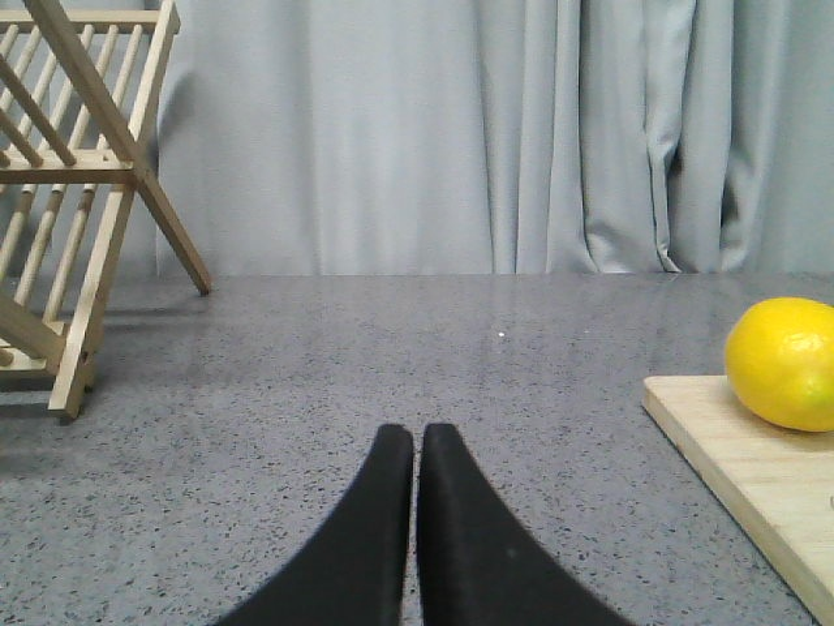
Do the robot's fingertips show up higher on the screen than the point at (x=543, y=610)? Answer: yes
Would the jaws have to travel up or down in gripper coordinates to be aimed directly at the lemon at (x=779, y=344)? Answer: down
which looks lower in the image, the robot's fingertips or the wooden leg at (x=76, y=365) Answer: the robot's fingertips
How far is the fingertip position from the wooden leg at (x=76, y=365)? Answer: 0.342 m
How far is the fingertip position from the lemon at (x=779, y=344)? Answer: 0.265 m
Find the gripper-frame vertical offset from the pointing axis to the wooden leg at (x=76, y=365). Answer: down by 0.109 m
